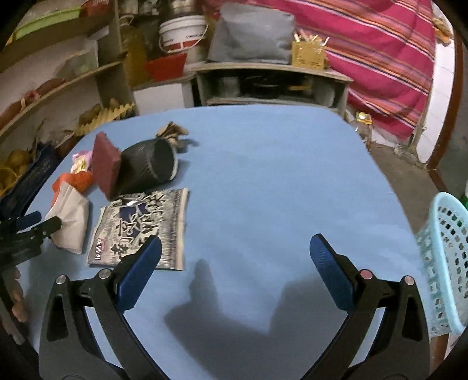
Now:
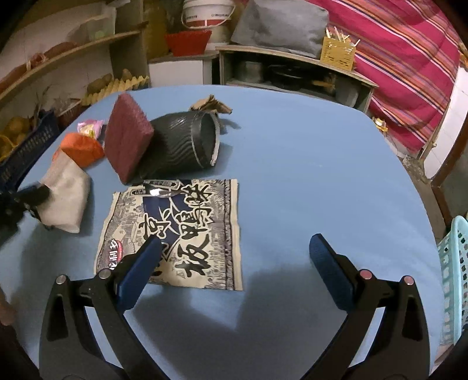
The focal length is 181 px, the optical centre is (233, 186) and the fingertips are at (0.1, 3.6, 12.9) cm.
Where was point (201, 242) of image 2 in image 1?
[154, 234]
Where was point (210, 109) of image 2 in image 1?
[171, 133]
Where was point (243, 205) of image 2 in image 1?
[194, 208]
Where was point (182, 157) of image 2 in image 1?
[145, 175]
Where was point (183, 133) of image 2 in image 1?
[142, 157]
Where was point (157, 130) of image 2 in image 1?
[125, 157]
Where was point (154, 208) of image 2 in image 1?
[126, 214]
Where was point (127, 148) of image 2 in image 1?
[106, 173]
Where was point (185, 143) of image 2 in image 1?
[144, 164]
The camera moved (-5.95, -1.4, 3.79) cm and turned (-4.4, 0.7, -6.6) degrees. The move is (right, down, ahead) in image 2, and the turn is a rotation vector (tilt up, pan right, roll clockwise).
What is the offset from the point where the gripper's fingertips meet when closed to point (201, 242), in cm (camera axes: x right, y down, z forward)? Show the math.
In image 1: (154, 234)
Lens distortion: too large to triangulate
Depth by eye ≈ 12.1 cm
Right of the camera ≈ -2.2 cm
Down from the camera ≈ 3.9 cm
From the fingertips = (right, down, depth) − fingertips = (-2.2, 3.9, 12.1) − (0.1, 3.6, 12.9) = (-2.3, 0.3, -0.8) cm
Would the fingertips close on that exact spot? maybe
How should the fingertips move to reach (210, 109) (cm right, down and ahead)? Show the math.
In image 1: (171, 133)
Lens distortion: too large to triangulate
Depth by eye ≈ 21.5 cm
Right of the camera ≈ -2.9 cm
Down from the camera ≈ -9.7 cm
From the fingertips = (right, down, depth) − fingertips = (-2.9, -9.7, 21.5) − (0.1, 3.6, 12.9) = (-3.0, -13.3, 8.6) cm
Would the fingertips close on that exact spot? no
